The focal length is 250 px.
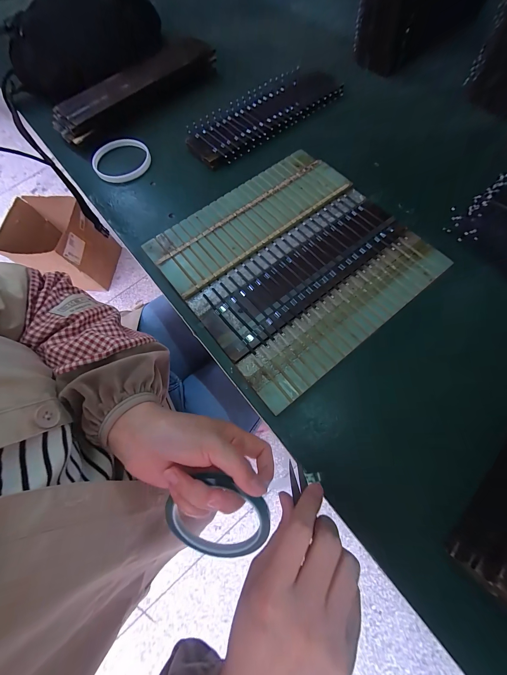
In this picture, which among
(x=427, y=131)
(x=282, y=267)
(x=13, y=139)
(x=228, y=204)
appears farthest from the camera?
(x=13, y=139)

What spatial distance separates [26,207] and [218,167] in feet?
3.628

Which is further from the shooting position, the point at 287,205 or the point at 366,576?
the point at 366,576

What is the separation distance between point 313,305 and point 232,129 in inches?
12.09

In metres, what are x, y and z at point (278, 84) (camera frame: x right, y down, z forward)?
(0.041, -0.418, 0.405)

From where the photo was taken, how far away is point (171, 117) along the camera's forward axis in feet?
1.255

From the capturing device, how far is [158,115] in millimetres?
383

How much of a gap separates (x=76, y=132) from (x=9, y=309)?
0.301 metres

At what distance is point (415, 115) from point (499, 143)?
0.415 ft

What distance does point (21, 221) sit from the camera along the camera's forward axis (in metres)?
1.024

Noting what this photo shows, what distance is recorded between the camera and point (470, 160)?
0.368m

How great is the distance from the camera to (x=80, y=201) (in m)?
0.568

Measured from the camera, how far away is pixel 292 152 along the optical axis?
355 millimetres

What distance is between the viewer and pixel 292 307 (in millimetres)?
274

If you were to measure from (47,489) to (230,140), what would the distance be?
0.444 metres

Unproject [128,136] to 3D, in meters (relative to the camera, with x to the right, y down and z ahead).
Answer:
(-0.186, -0.299, 0.365)

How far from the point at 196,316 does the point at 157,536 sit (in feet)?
0.751

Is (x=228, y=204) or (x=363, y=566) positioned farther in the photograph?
(x=363, y=566)

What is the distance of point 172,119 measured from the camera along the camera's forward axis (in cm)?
38.3

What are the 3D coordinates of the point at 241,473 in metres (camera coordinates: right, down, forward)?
(-0.010, 0.111, 0.201)

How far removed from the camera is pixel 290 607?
14.8 centimetres

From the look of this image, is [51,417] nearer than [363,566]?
Yes

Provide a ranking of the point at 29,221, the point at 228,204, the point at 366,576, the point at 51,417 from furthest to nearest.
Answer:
the point at 29,221 > the point at 366,576 > the point at 228,204 > the point at 51,417
